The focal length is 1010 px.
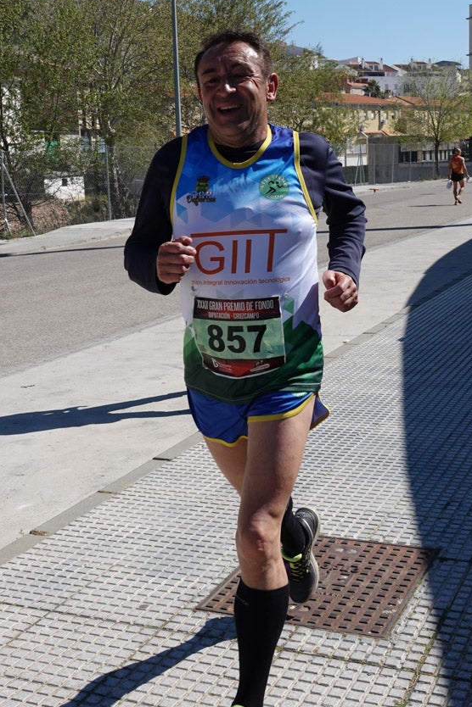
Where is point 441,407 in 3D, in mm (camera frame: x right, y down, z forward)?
(1309, 342, 6416)

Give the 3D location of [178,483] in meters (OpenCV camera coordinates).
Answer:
(-0.29, 0.66, 5.15)

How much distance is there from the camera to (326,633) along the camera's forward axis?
3.48 metres

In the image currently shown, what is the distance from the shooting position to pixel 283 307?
2.86 meters

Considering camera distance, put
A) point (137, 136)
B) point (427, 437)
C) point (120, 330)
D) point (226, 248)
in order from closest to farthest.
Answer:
point (226, 248) → point (427, 437) → point (120, 330) → point (137, 136)

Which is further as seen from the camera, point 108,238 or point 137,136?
point 137,136

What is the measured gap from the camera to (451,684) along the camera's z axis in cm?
309

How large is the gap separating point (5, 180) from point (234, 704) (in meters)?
23.5

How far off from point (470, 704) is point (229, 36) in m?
2.10

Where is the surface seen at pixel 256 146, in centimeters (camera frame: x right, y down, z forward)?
(6, -61, 293)

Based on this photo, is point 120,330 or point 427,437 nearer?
point 427,437

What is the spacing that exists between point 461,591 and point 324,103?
140 feet

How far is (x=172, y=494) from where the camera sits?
16.3 feet

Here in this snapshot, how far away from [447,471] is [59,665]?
2528 mm

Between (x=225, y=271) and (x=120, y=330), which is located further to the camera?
(x=120, y=330)

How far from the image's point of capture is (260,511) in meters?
2.71

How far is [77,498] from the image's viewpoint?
5.02m

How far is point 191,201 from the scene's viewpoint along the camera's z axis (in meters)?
2.93

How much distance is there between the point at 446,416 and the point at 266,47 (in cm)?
362

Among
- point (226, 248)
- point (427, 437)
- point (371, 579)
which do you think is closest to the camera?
point (226, 248)

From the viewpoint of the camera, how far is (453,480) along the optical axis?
5.02 m

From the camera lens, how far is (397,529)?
4421mm

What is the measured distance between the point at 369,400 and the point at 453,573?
9.44 feet
